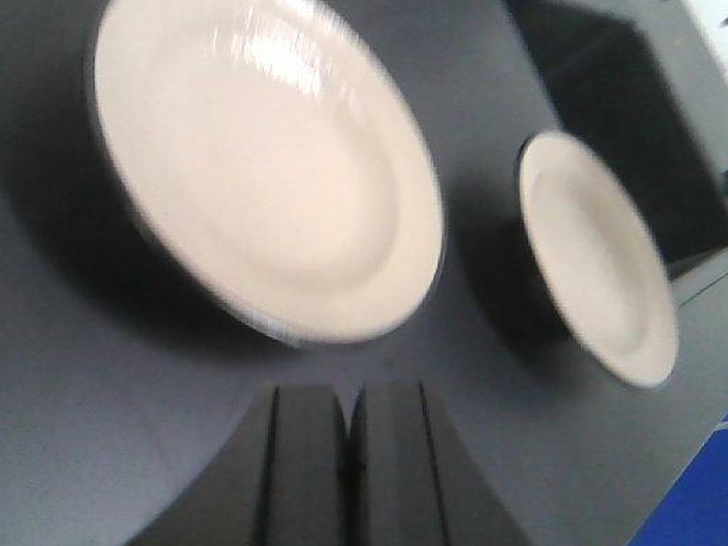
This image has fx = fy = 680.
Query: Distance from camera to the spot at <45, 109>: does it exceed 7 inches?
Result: yep
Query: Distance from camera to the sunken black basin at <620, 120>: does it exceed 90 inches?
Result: nope
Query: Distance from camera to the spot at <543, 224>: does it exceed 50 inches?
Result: nope
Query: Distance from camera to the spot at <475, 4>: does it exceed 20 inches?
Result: yep
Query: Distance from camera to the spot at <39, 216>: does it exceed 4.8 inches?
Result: yep
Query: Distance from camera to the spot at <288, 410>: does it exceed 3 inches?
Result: yep
